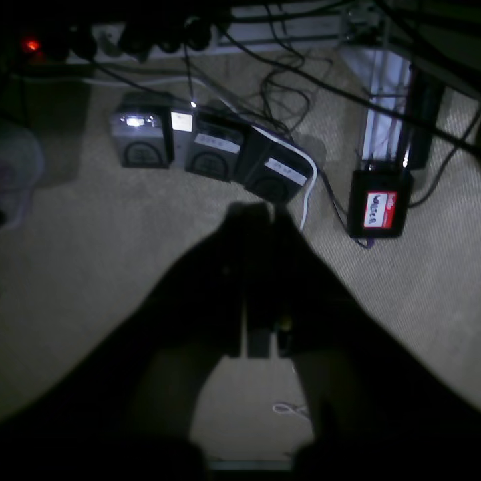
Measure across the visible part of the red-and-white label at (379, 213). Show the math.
Actual size ≈ 6.9 cm
Edge pixels: (377, 229), (383, 191)
Size in pixels = √((383 − 377)² + (229 − 191)²) = 38 px
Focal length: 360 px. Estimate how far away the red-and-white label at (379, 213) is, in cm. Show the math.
Distance = focal length × actual size / size in pixels = 360 × 6.9 / 38 = 65.4 cm
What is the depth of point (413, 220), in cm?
72.3
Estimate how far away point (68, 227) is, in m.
0.741
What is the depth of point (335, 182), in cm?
67.5
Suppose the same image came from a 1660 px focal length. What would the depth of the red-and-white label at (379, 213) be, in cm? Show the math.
Distance = focal length × actual size / size in pixels = 1660 × 6.9 / 38 = 301.4 cm
